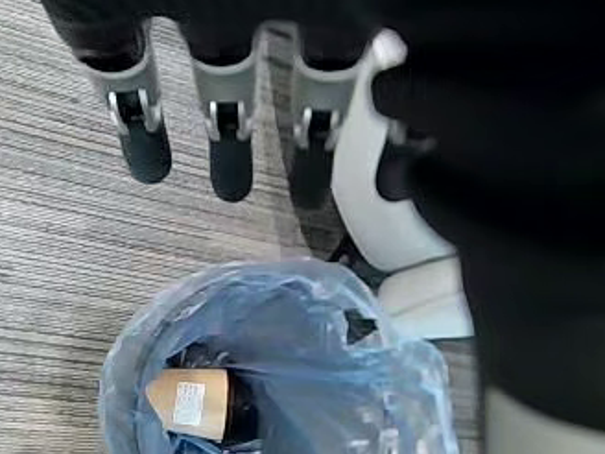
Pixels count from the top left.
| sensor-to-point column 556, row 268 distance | 56 millimetres |
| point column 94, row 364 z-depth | 640 millimetres |
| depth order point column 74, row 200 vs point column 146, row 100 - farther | point column 74, row 200 |
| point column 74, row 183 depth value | 694 millimetres |
